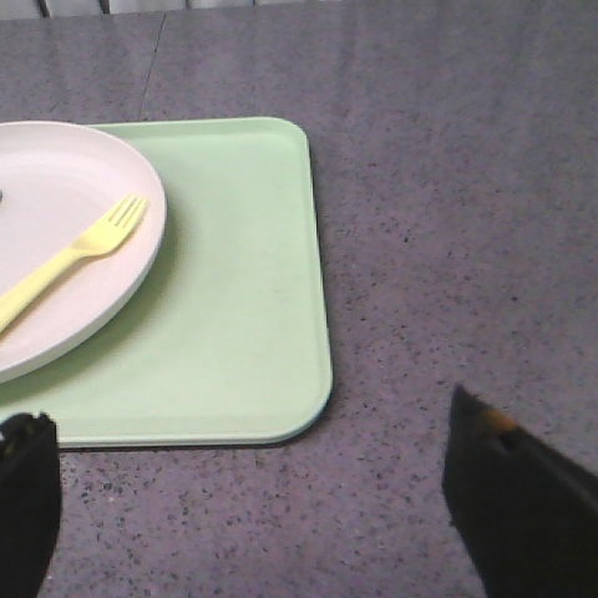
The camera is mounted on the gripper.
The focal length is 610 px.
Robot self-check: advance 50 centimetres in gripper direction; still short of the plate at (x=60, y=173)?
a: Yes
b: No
b: No
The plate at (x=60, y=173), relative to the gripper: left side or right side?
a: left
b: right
a: left
